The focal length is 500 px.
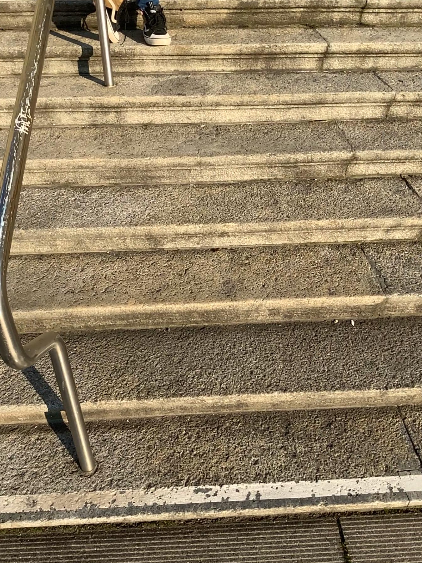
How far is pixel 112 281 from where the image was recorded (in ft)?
6.02

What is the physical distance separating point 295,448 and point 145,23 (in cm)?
203

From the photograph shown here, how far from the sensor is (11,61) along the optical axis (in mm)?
2402

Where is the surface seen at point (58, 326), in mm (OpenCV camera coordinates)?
(-539, 158, 1756)

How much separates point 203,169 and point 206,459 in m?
1.17

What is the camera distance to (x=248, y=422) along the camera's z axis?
1.68 m

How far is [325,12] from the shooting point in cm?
260

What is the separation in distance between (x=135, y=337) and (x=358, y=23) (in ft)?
6.67

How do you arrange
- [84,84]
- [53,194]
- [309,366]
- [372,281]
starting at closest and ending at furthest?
[309,366], [372,281], [53,194], [84,84]

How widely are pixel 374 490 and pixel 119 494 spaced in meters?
0.75

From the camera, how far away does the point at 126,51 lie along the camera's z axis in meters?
2.40

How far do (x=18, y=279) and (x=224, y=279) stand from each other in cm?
77

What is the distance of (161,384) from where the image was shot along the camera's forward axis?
1.63 metres

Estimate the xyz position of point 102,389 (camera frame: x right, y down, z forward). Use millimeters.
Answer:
(-348, 348, 1603)

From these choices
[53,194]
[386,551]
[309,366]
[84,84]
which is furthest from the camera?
[84,84]

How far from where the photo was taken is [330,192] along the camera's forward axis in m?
2.09

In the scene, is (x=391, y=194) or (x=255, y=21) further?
(x=255, y=21)

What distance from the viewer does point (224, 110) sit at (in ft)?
7.30

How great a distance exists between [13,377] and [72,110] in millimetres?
1263

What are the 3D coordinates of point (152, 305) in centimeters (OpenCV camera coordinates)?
(-21, 8, 176)

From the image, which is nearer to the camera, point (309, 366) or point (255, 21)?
point (309, 366)

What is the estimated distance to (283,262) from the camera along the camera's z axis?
1938 mm

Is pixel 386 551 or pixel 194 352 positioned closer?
pixel 386 551
